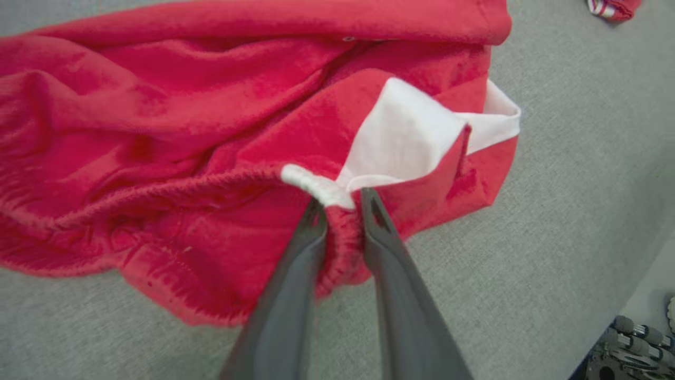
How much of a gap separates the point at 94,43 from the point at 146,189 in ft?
0.233

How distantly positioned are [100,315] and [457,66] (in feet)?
0.703

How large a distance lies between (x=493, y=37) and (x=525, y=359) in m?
0.180

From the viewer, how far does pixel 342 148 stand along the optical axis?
0.112 meters

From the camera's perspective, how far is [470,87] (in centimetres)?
14.6

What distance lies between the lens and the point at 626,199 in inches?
6.85

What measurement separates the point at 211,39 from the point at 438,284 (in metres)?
0.162

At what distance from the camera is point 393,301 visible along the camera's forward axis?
61 millimetres

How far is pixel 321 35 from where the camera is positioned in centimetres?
12.0

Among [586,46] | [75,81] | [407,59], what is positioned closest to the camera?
[75,81]

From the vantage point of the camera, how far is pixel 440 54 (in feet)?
0.470

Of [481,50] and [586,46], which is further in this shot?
[586,46]

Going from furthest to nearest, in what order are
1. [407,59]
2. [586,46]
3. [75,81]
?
1. [586,46]
2. [407,59]
3. [75,81]

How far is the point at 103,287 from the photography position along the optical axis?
0.106m

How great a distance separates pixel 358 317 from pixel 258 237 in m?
0.060

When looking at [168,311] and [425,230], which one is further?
[425,230]

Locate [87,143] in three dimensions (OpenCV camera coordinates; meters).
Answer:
(-0.106, -0.016, 0.103)

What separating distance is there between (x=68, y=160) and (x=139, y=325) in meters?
0.076

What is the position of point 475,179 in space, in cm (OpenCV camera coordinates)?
(6.9, -0.1, 12.9)

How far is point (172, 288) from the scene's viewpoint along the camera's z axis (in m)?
0.102

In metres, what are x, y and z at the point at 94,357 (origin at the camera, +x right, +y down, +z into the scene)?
(-0.102, 0.074, 0.098)

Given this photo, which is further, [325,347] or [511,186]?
[511,186]

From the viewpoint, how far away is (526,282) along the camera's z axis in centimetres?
14.2
